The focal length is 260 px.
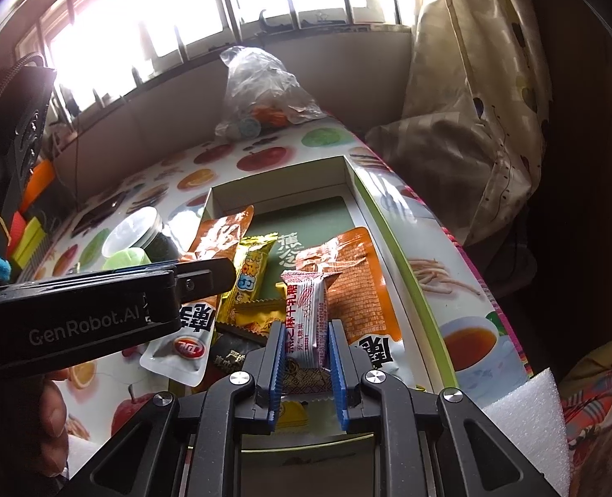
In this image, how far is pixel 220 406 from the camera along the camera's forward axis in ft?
0.192

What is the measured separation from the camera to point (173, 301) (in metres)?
0.065

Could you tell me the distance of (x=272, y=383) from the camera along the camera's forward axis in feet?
0.237

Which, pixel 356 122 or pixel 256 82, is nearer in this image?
pixel 256 82

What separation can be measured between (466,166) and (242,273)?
49.8 centimetres

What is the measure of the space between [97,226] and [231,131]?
338 millimetres

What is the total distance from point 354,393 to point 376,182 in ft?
0.793

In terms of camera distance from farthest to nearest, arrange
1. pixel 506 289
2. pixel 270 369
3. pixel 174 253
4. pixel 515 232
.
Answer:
pixel 506 289 > pixel 515 232 > pixel 174 253 > pixel 270 369

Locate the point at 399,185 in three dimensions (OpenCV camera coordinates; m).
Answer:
(0.102, -0.070, 0.261)

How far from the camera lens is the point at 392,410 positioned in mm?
56

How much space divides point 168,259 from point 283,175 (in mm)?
144

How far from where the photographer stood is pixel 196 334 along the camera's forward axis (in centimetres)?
12.4

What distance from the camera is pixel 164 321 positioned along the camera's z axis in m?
0.061

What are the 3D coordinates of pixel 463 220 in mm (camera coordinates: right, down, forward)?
(326, -63, 455)

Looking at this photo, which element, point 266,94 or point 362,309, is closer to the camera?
point 362,309

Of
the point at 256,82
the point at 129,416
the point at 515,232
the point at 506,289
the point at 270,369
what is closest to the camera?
the point at 270,369

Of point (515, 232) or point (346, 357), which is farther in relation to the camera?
point (515, 232)

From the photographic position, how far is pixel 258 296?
7.24 inches

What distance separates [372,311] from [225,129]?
1.614ft

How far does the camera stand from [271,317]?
145 millimetres

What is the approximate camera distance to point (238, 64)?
14.73 inches

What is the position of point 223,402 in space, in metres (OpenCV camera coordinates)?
(-0.024, 0.044, 0.060)

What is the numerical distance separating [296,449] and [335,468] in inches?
1.38
